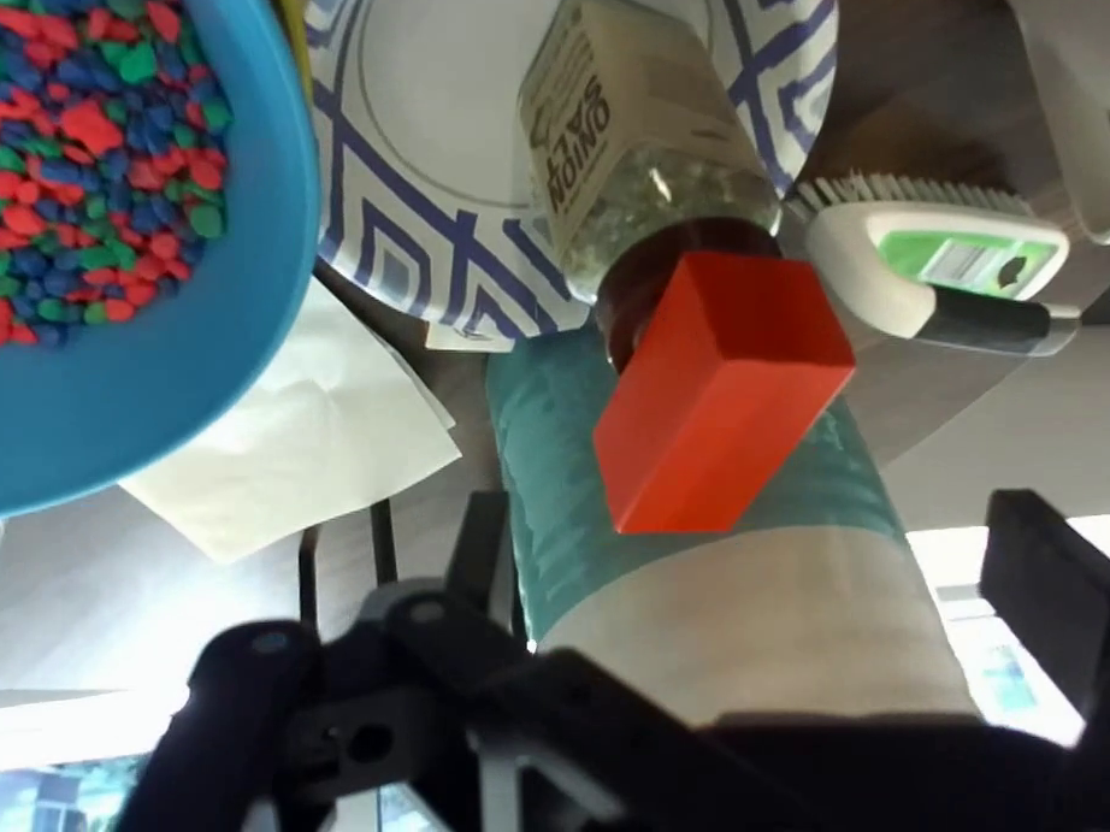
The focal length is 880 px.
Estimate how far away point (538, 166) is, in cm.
23.5
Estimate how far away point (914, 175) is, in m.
0.32
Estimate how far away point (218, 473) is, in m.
0.35
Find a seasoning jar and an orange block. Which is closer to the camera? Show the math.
Seasoning jar: at (654, 186), depth ~ 19.1 cm
Orange block: at (739, 370), depth ~ 15.6 cm
Comparison: 15.6 < 19.1
Answer: orange block
